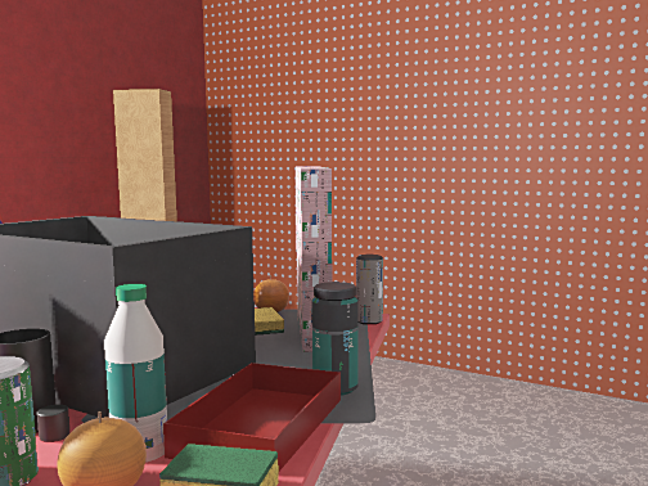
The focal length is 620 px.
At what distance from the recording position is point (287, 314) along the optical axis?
130.4cm

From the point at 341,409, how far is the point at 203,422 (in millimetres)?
175

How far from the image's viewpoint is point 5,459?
0.607m

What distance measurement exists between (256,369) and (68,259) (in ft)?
0.933

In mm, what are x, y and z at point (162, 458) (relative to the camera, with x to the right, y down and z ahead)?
(-176, 235, 679)

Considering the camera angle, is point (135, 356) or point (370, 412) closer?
point (135, 356)

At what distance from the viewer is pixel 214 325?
0.897 m

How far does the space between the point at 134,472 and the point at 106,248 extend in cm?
27.4

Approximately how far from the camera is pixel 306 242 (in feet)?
3.349

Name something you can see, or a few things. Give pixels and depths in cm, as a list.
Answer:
- can (369, 288): 119.9 cm
- jar (336, 332): 83.1 cm
- bottle (136, 369): 65.6 cm
- sponge (268, 322): 115.3 cm

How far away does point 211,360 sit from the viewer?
89.7 centimetres

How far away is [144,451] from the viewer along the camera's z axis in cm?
60.5

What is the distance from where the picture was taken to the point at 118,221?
110.1 cm

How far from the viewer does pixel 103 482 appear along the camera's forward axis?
1.863ft

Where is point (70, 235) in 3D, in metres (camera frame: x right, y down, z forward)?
(-0.448, -0.012, 1.118)

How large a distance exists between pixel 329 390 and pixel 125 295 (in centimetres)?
28.4
